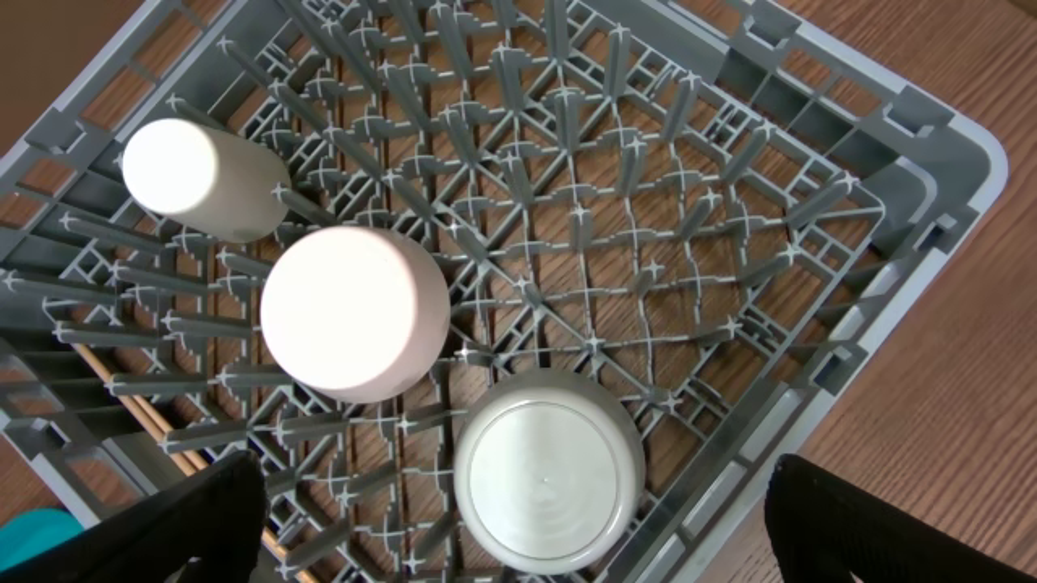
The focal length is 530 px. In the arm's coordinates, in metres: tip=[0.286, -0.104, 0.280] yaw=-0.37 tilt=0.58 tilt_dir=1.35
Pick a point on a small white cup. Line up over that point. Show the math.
Small white cup: pixel (203, 175)
Spot straight below the gripper: (548, 405)
Gap right in the image ≈ -0.202 m
Gap up in the image ≈ 0.129 m
Image right, in the arm's axes = (cos(yaw), sin(yaw)) = (cos(-0.37), sin(-0.37)) = (0.932, -0.362)
Image up, in the arm's axes = (-sin(yaw), cos(yaw)) = (0.362, 0.932)
Move = gap right × image right + gap up × image up = -0.202 × (0.932, -0.362) + 0.129 × (0.362, 0.932) = (-0.142, 0.193) m
Target = tip + move = (0.286, -0.104) + (-0.142, 0.193) = (0.144, 0.089) m
Distance to move = √((-0.142)² + 0.193²) = 0.240 m
Already lined up (within 0.02 m)? 0.240 ≥ 0.02, so no
